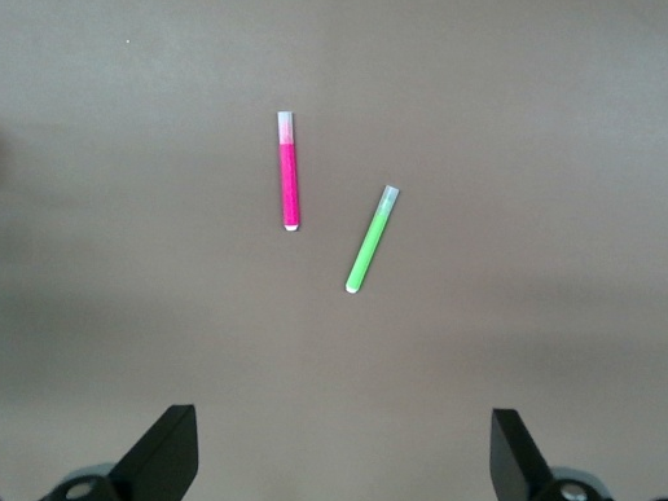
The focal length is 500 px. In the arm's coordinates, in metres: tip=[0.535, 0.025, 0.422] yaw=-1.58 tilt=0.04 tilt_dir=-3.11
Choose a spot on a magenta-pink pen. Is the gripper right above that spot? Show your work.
Magenta-pink pen: pixel (285, 117)
Where the gripper would land: (369, 235)
Error right in the picture ≈ -0.091 m
Error up in the picture ≈ 0.134 m
Picture right, in the arm's axes = (cos(yaw), sin(yaw)) = (cos(-1.58), sin(-1.58)) = (-0.009, -1.000)
Picture up, in the arm's axes = (-sin(yaw), cos(yaw)) = (1.000, -0.009)
Move = error right × picture right + error up × picture up = -0.091 × (-0.009, -1.000) + 0.134 × (1.000, -0.009) = (0.135, 0.090) m
Target = tip + move = (0.535, 0.025) + (0.135, 0.090) = (0.670, 0.115) m
Length of the move = √(0.135² + 0.090²) = 0.162 m
Lined up (within 0.02 m)? 0.162 ≥ 0.02, so no
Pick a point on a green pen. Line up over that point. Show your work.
Green pen: pixel (389, 197)
Where the gripper would land: (369, 235)
Error right in the picture ≈ 0.023 m
Error up in the picture ≈ 0.044 m
Picture right, in the arm's axes = (cos(yaw), sin(yaw)) = (cos(-1.58), sin(-1.58)) = (-0.009, -1.000)
Picture up, in the arm's axes = (-sin(yaw), cos(yaw)) = (1.000, -0.009)
Move = error right × picture right + error up × picture up = 0.023 × (-0.009, -1.000) + 0.044 × (1.000, -0.009) = (0.044, -0.023) m
Target = tip + move = (0.535, 0.025) + (0.044, -0.023) = (0.579, 0.002) m
Length of the move = √(0.044² + (-0.023)²) = 0.050 m
Lined up before moving (within 0.02 m)? 0.050 ≥ 0.02, so no
